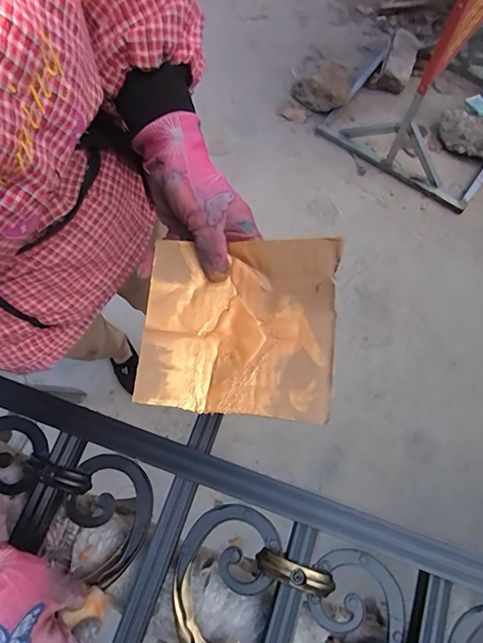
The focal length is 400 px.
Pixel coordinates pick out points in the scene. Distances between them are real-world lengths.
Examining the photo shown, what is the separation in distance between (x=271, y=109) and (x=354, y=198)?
0.465 metres

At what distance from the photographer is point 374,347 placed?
4.078 feet

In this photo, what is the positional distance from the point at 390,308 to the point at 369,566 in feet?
3.167

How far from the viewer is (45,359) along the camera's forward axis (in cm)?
46.8

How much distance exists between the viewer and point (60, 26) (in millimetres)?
228

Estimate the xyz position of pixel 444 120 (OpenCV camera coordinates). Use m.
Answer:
(0.687, -0.680, 1.350)

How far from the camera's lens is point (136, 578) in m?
0.406

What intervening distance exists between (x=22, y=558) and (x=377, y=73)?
66.76 inches

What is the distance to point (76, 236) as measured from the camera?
14.41 inches

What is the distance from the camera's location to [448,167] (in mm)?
1358

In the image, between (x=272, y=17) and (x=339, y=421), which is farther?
(x=272, y=17)

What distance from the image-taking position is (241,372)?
1.044 ft

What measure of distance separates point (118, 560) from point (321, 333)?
0.311 meters

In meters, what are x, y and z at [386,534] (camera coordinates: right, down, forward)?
(0.144, 0.212, 0.398)

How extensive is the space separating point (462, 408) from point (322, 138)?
0.977m

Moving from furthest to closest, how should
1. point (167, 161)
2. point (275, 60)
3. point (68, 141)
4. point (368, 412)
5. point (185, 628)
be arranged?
point (275, 60) > point (368, 412) > point (185, 628) > point (167, 161) > point (68, 141)

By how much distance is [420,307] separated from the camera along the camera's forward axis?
49.14 inches

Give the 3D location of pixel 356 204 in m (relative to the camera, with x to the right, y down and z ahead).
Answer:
(0.387, -0.393, 1.338)

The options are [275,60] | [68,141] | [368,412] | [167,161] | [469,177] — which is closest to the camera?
[68,141]

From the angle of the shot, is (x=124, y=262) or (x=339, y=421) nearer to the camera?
(x=124, y=262)

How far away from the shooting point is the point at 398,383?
120.1cm

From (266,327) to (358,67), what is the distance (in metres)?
1.517

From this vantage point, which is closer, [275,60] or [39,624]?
[39,624]
